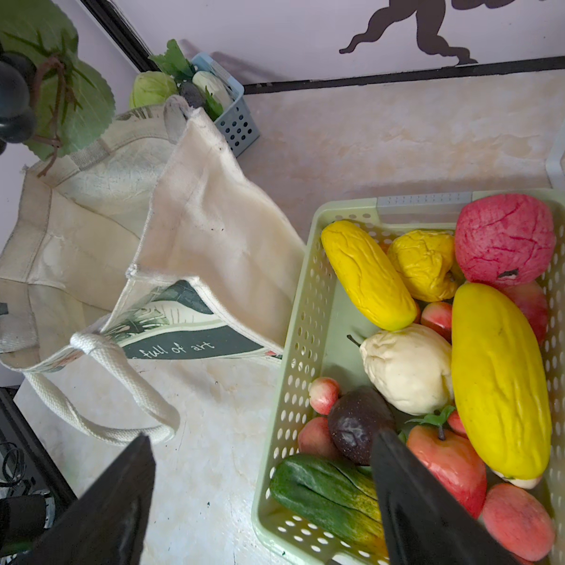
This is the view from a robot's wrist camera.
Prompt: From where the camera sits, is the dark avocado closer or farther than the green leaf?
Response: farther

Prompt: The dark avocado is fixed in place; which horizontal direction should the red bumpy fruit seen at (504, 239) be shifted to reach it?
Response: left

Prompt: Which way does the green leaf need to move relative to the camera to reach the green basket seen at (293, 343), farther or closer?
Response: farther

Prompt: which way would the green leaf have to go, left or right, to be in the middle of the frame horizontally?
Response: right

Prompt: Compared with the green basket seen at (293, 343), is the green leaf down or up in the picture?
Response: up

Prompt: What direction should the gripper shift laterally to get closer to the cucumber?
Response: right

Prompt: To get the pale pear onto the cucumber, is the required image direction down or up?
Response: down

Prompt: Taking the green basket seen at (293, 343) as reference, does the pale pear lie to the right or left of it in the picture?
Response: right

